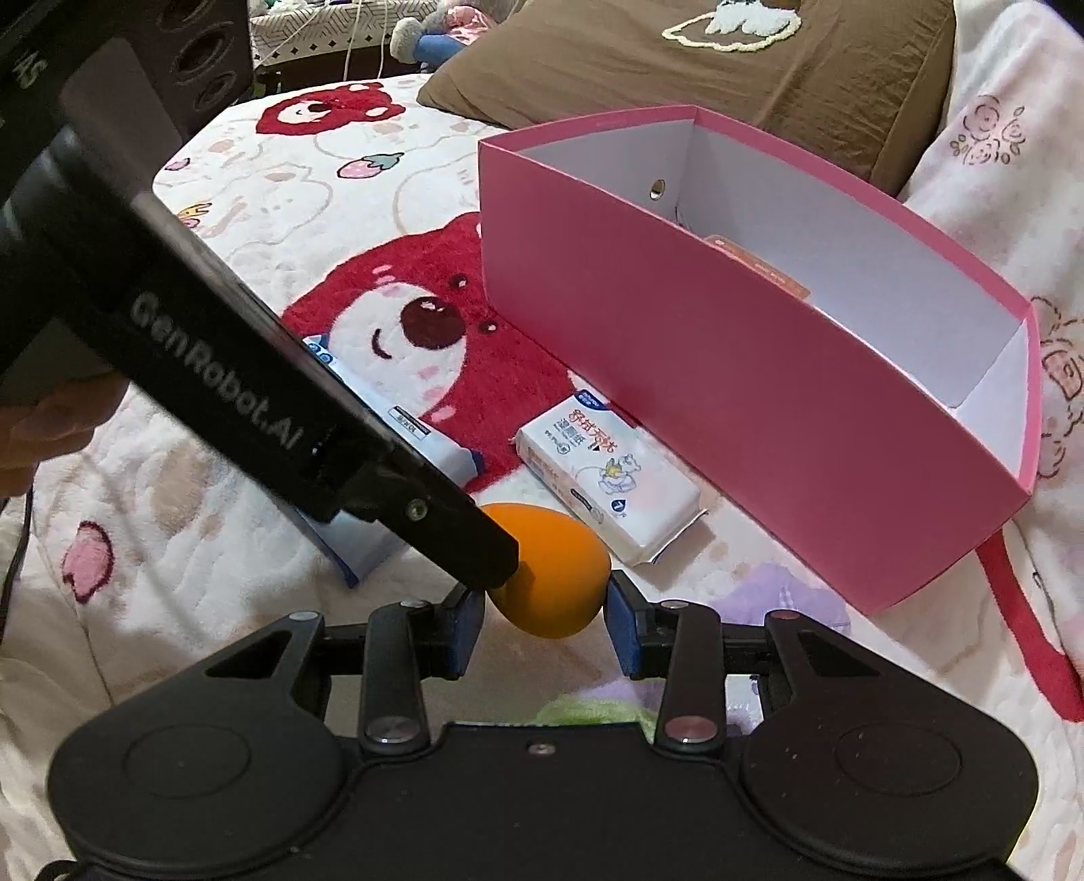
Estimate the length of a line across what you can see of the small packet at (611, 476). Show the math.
Actual size ~ 8.0 cm
Opposite edges: (547, 412), (674, 539)
Apparent size = sqrt((674 - 547)**2 + (539 - 412)**2) = 180 px
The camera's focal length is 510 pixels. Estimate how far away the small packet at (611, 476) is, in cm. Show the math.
Depth = focal length * actual size / apparent size = 510 * 8.0 / 180 = 22.7 cm
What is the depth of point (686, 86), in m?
0.342
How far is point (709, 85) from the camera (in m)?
0.327
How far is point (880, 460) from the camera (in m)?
0.151
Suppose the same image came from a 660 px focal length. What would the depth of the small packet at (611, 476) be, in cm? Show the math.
Depth = focal length * actual size / apparent size = 660 * 8.0 / 180 = 29.3 cm
